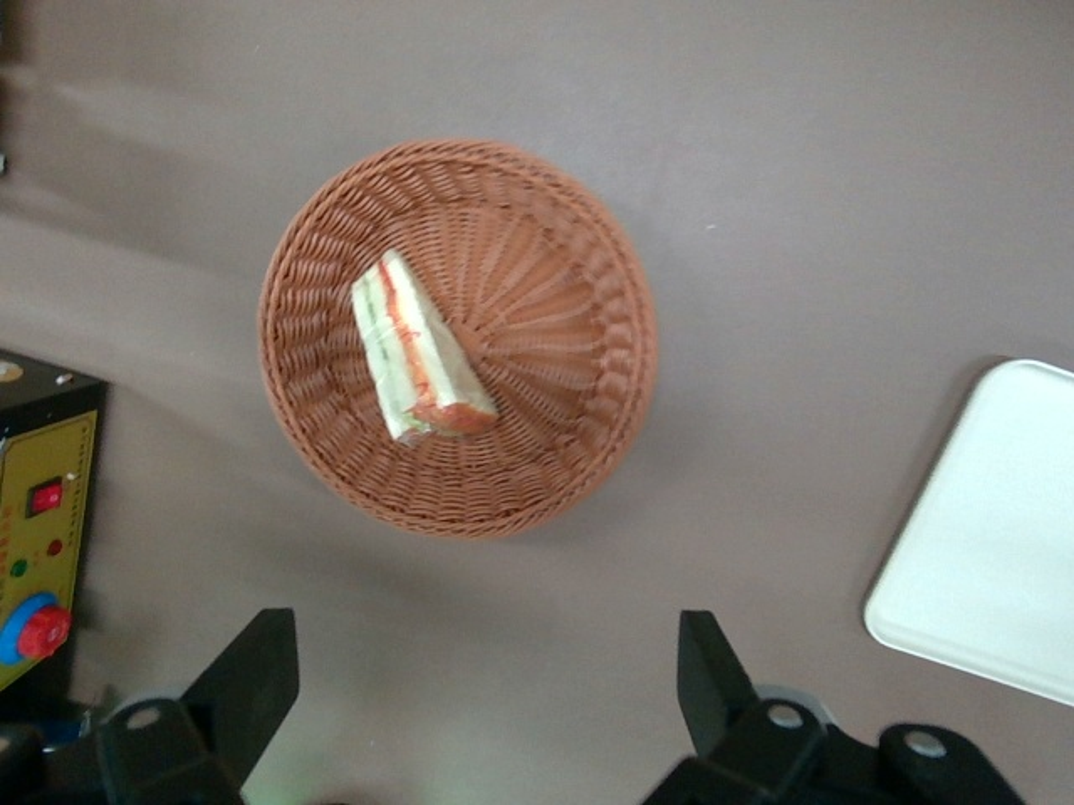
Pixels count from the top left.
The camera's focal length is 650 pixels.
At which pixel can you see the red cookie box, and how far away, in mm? No red cookie box in view
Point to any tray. x=990, y=537
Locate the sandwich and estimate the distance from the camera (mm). x=417, y=353, 431 mm
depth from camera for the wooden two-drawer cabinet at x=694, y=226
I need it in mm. No wooden two-drawer cabinet visible
